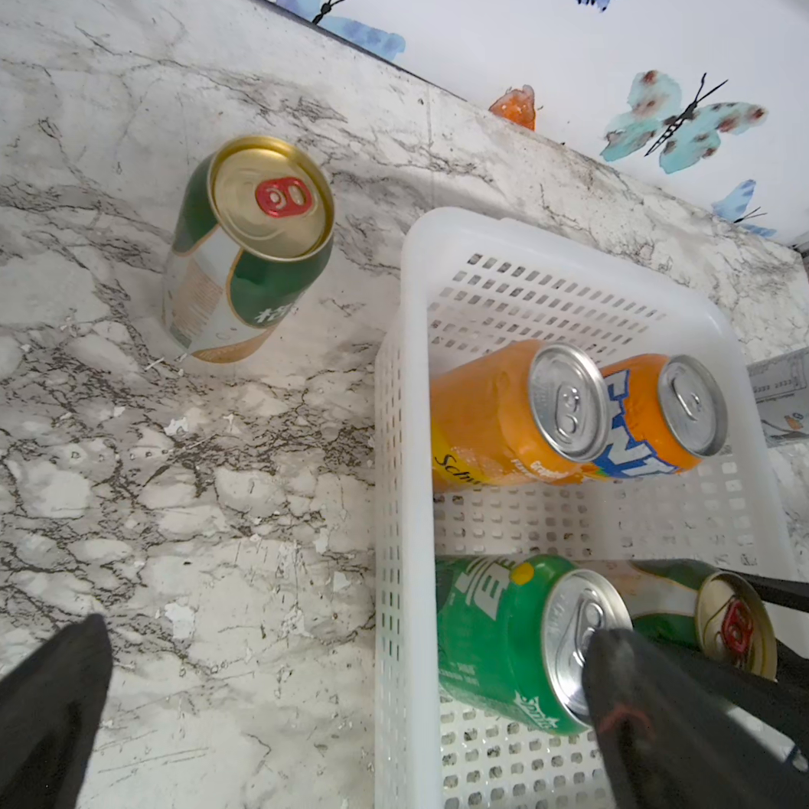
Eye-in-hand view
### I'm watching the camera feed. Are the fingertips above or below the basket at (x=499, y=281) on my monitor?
Below

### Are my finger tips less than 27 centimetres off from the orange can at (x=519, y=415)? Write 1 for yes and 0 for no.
1

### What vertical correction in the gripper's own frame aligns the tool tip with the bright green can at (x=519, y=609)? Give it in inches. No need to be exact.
Down 3 inches

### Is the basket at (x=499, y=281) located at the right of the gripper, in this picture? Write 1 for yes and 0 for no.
1

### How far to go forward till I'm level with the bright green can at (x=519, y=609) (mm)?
77 millimetres

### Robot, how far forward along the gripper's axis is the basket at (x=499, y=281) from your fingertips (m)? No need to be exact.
0.22 metres

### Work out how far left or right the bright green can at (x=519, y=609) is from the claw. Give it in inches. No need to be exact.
Right 3 inches

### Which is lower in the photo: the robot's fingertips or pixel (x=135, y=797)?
Pixel (x=135, y=797)

